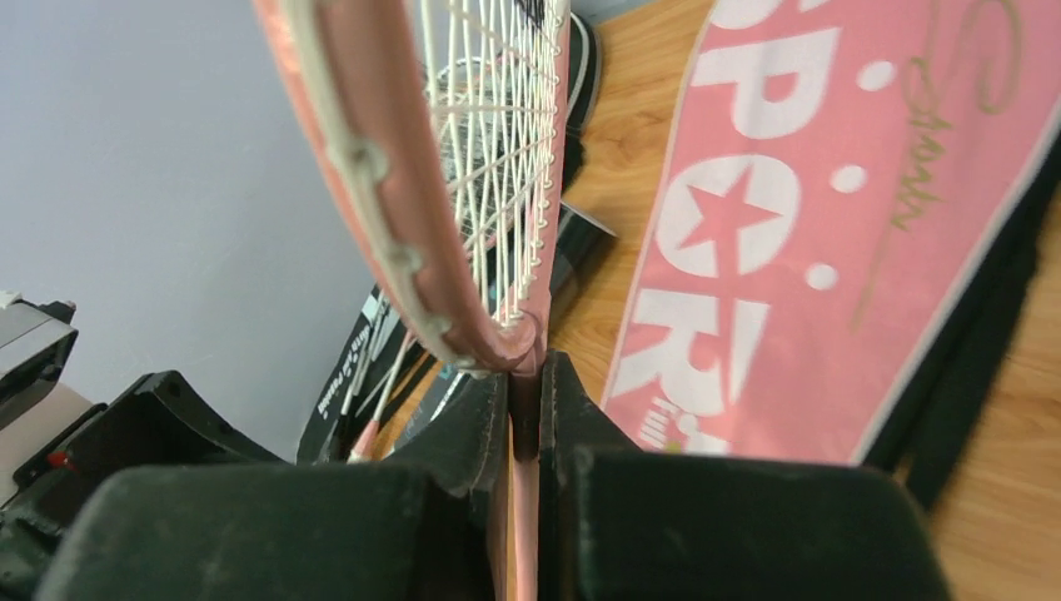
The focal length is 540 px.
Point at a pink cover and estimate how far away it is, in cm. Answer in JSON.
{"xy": [863, 132], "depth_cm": 31.7}
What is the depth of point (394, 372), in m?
0.618
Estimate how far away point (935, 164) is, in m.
0.281
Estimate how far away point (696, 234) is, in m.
0.386
